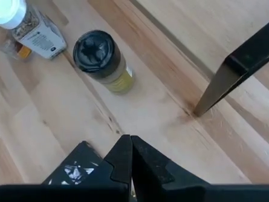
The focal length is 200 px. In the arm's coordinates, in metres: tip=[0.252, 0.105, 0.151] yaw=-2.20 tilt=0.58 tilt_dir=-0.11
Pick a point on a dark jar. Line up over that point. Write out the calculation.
Dark jar: pixel (99, 60)
Where the gripper would land: (157, 139)
Error right in the picture: about -0.042 m
Error up in the picture: about 0.075 m
Picture right, in the arm's axes = (cos(yaw), sin(yaw)) = (cos(-2.20), sin(-2.20)) = (-0.589, -0.808)
Picture up, in the arm's axes = (-sin(yaw), cos(yaw)) = (0.808, -0.589)
Move = error right * picture right + error up * picture up = -0.042 * (-0.589, -0.808) + 0.075 * (0.808, -0.589) = (0.085, -0.010) m
New position = tip + move = (0.252, 0.105) + (0.085, -0.010) = (0.337, 0.095) m
Distance to move = sqrt(0.085^2 + (-0.010)^2) = 0.086 m
Already lined up (within 0.02 m)? 0.086 >= 0.02, so no
